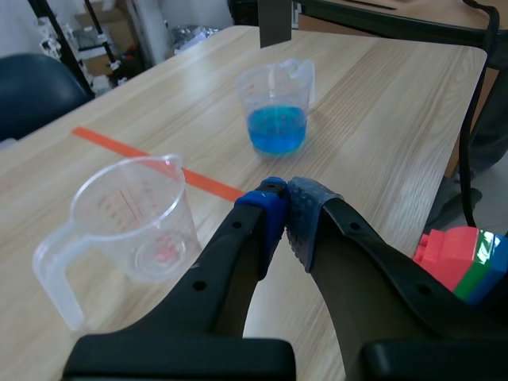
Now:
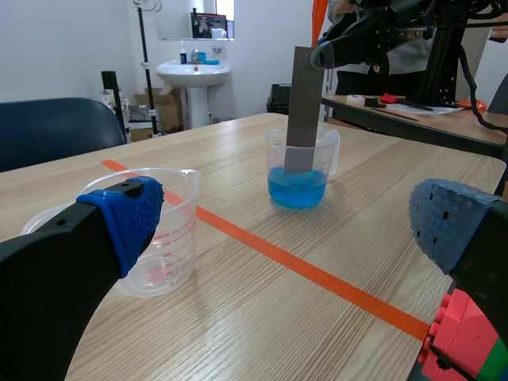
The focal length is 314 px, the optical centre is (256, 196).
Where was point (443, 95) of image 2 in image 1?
out of view
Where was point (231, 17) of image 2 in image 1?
out of view
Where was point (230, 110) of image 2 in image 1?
[188, 14]
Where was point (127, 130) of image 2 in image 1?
[81, 64]
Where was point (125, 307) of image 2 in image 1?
[147, 291]
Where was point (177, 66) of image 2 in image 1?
out of view
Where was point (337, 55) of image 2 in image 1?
out of view
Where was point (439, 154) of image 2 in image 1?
[418, 53]
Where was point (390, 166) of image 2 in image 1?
[368, 79]
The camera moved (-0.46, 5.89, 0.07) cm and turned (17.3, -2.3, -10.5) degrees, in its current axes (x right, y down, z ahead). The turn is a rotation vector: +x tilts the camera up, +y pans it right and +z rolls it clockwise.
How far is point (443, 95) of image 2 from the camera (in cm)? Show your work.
In image 1: out of view, so can't triangulate
Estimated depth ≈ 105.0 cm
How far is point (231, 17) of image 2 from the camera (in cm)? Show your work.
In image 1: out of view, so can't triangulate
Estimated depth ≈ 252.8 cm
